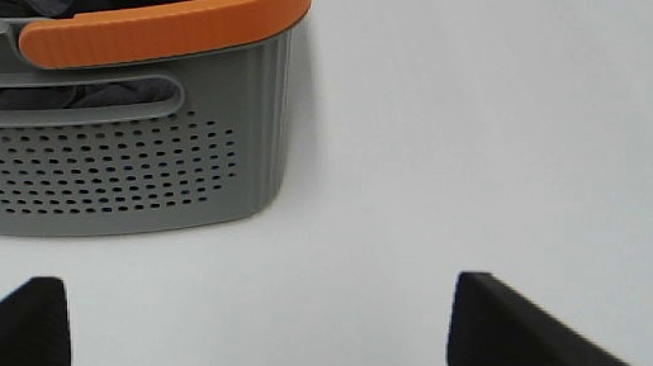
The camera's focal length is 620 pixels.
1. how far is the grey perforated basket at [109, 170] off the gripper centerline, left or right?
left 84 mm
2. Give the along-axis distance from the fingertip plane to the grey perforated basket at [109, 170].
244 mm
